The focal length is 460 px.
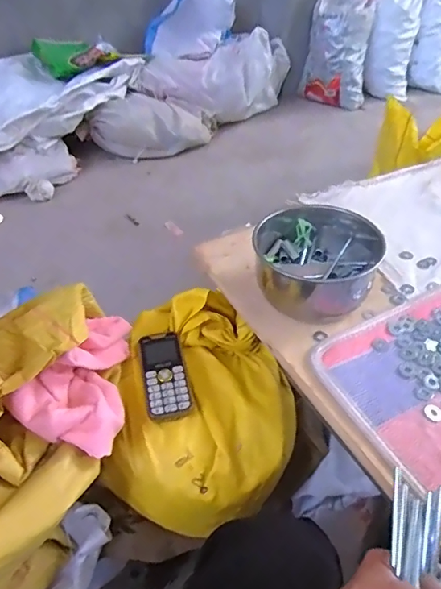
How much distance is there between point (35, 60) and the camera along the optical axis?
6.519 ft

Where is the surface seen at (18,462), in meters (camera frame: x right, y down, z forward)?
(-0.228, 0.190, 0.513)

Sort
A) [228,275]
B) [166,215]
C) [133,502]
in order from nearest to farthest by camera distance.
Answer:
[133,502] < [228,275] < [166,215]

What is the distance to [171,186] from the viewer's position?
1.703 m

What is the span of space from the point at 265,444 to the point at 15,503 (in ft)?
0.922

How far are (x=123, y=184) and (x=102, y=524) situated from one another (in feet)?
5.272

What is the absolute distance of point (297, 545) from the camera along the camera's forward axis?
1.341 feet

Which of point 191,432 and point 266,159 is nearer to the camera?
point 191,432

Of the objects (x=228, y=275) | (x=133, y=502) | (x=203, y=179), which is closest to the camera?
(x=133, y=502)

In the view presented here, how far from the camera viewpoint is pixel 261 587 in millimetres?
393

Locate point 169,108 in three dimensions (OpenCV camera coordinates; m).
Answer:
(-0.226, -0.818, 2.001)

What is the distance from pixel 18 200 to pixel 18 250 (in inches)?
9.16

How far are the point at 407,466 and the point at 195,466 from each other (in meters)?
0.234

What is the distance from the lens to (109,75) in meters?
1.919

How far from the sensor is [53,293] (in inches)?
22.43

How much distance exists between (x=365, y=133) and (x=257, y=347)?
5.783 ft

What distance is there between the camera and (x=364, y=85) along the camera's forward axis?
2432mm

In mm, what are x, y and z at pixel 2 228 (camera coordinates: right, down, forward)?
(-805, -244, 1674)

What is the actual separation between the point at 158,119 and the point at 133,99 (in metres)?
0.272

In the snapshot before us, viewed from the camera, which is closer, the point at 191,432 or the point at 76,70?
the point at 191,432

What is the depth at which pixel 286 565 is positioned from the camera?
0.399 meters

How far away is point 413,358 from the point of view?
54.4 centimetres

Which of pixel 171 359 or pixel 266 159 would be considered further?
pixel 266 159
